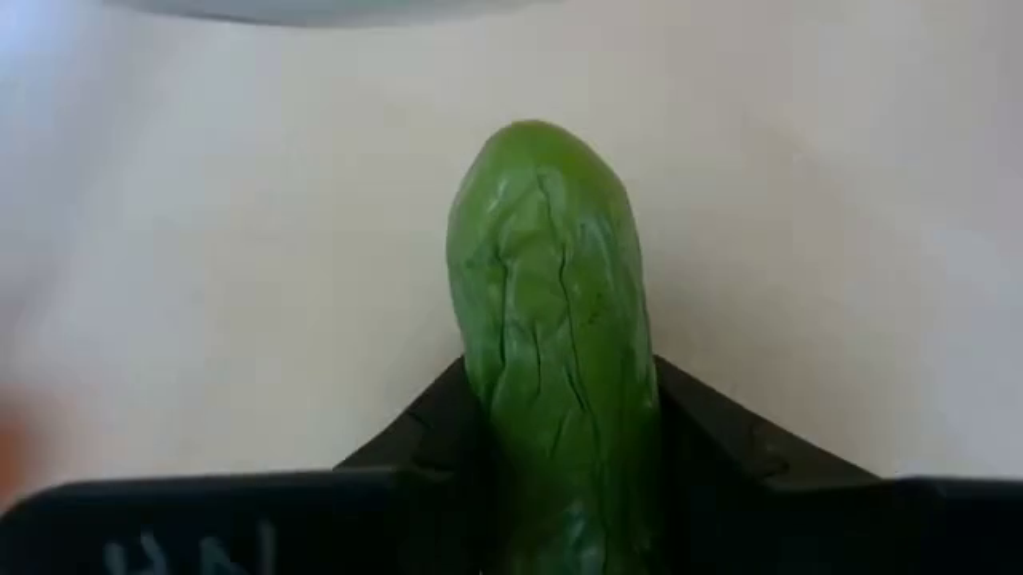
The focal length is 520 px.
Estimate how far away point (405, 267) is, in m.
0.12
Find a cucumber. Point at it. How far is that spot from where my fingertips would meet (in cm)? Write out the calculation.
Where the fingertips would meet: at (564, 382), depth: about 11.0 cm
Cucumber: at (545, 262), depth: about 7.7 cm
Ahead = object depth - fingertip depth = 7.7 - 11.0 = -3.3 cm
Right of the fingertips: about -0.6 cm
Down from the fingertips: about -2.3 cm
Distance = sqrt(ahead^2 + right^2 + down^2) = sqrt((-3.3)^2 + (-0.6)^2 + (-2.3)^2) = 4.1 cm
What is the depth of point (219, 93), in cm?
12.2
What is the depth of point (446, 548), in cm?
6.2
